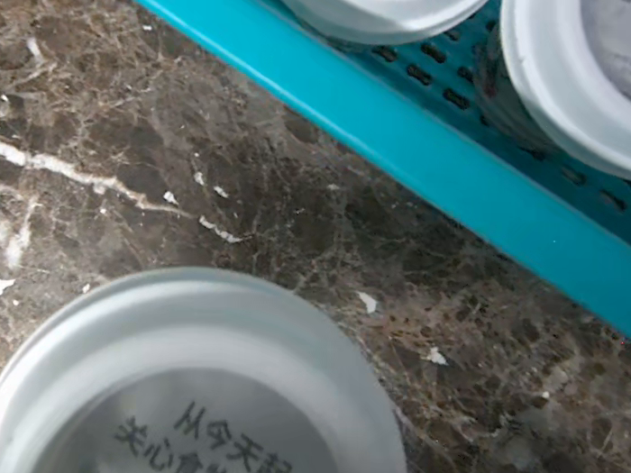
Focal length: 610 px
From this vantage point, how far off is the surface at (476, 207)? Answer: About 12.7 centimeters
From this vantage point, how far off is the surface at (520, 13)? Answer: About 15.9 centimeters
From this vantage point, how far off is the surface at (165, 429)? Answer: About 9.5 centimeters
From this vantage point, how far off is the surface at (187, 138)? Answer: About 22.4 centimeters
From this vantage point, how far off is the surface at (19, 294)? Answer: About 21.9 centimeters
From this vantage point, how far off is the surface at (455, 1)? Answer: About 15.6 centimeters
